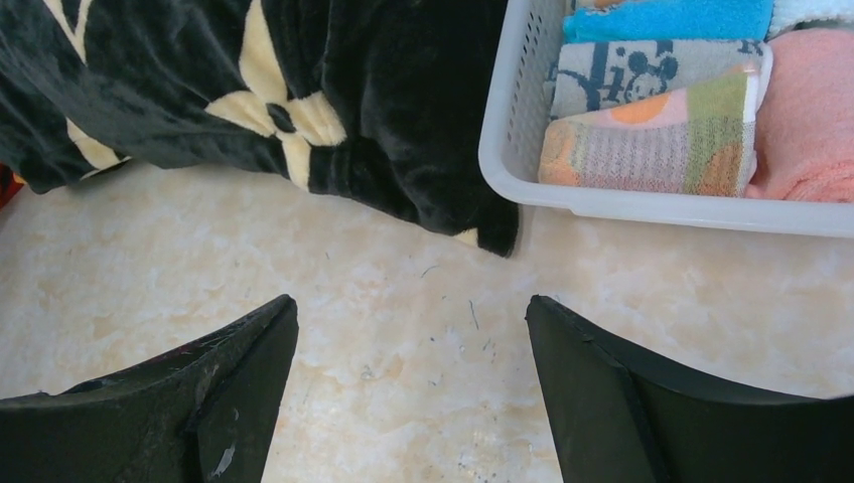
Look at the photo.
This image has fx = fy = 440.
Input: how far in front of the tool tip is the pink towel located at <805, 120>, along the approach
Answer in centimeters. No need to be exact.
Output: 13 centimeters
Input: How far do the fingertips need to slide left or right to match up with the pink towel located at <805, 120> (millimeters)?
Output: right 222 millimeters
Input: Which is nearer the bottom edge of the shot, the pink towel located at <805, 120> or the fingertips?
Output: the fingertips
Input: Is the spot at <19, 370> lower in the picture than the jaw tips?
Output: yes
